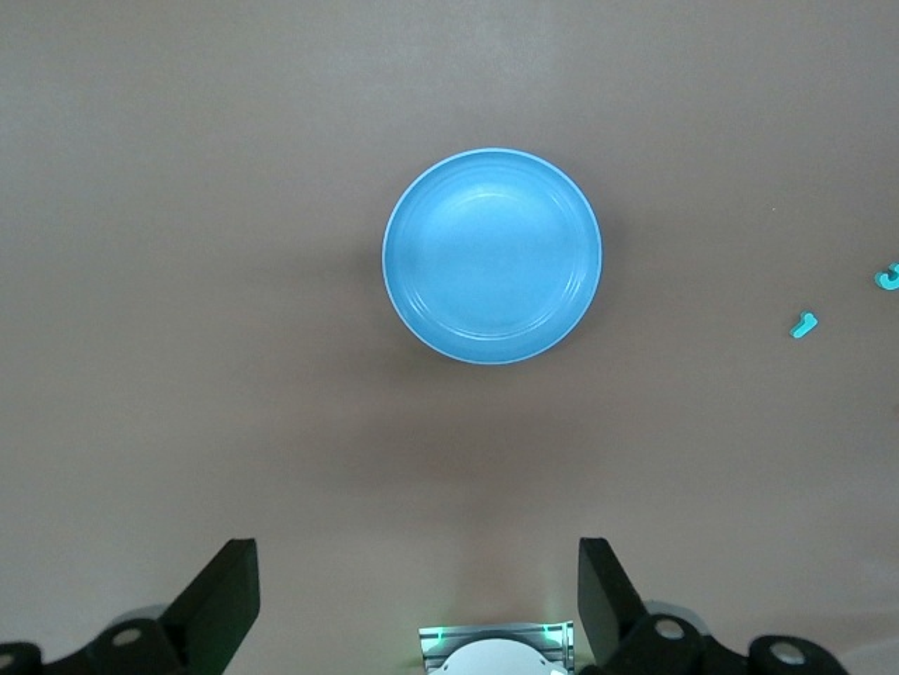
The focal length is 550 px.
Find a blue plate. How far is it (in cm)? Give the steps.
Location: (492, 260)
Endpoints: (382, 255), (600, 255)
Size in the image = 600 − 382 = 218 px
True size ≈ 19.6 cm
Depth = focal length × true size / size in the image = 550 × 19.6 / 218 = 49.4 cm
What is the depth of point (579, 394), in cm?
56.3
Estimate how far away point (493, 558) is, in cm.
63.9
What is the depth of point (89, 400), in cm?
57.1
